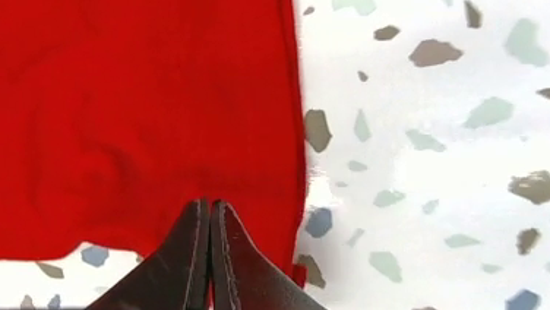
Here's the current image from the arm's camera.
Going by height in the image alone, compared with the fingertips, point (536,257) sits lower.
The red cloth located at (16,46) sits 0.184 m from the gripper's fingertips.
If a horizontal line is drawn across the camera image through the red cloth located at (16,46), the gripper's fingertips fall below it.
